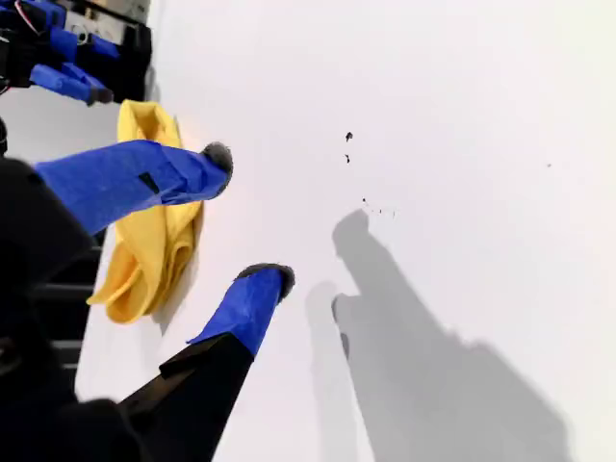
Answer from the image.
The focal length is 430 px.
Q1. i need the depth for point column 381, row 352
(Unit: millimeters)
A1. 137 mm

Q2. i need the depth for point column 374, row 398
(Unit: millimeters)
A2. 138 mm

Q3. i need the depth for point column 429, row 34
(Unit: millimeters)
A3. 126 mm

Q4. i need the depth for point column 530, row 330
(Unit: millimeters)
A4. 99 mm

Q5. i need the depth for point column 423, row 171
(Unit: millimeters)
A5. 127 mm

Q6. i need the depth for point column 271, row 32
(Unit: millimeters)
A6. 202 mm

